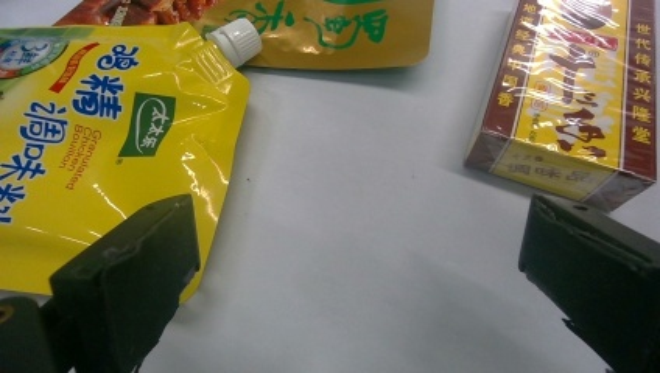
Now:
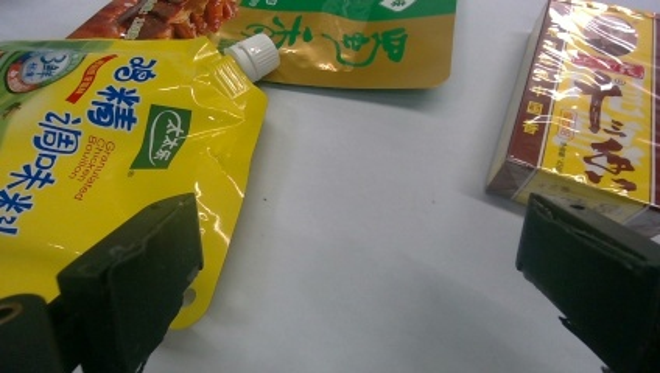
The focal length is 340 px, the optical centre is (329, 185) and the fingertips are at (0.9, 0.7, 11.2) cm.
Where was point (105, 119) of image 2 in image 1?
[90, 108]
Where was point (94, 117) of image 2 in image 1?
[79, 106]
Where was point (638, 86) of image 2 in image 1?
[612, 57]
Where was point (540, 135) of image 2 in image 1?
[515, 107]
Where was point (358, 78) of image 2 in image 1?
[340, 60]
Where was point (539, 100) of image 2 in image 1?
[514, 73]
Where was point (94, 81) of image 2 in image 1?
[77, 70]
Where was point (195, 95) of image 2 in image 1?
[179, 82]
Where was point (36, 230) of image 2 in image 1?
[30, 219]
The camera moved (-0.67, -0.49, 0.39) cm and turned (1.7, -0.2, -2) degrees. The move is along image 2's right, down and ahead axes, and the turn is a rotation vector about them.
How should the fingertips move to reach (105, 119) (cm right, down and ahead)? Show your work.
Match in image 1: (90, 108)
Lens distortion: small
With the camera's turn undone = (90, 108) rotated by (-1.7, 0.2, 2) degrees = (96, 111)
Disparity in x = 96 − 105 = -9 px, too small to triangulate
Depth by eye ≈ 15.3 cm
Right of the camera = (x − centre x) × depth / focal length = (105 − 329) × 15.3 / 340 = -10.1 cm
Down from the camera = (y − centre y) × depth / focal length = (119 − 185) × 15.3 / 340 = -3.0 cm
From the fingertips = (right, down, depth) − fingertips = (-10.1, -3.0, 15.3) − (0.9, 0.7, 11.2) = (-11.0, -3.7, 4.1) cm
Would closing now pinch that exact spot? no
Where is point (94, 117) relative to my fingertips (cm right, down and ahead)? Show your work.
Match in image 1: (79, 106)
Lens distortion: small
With the camera's turn undone = (79, 106) rotated by (-1.7, 0.2, 2) degrees = (85, 108)
Disparity in x = 85 − 94 = -9 px, too small to triangulate
Depth by eye ≈ 15.2 cm
Right of the camera = (x − centre x) × depth / focal length = (94 − 329) × 15.2 / 340 = -10.5 cm
Down from the camera = (y − centre y) × depth / focal length = (117 − 185) × 15.2 / 340 = -3.0 cm
From the fingertips = (right, down, depth) − fingertips = (-10.5, -3.0, 15.2) − (0.9, 0.7, 11.2) = (-11.4, -3.7, 4.0) cm
Would closing now pinch that exact spot? no
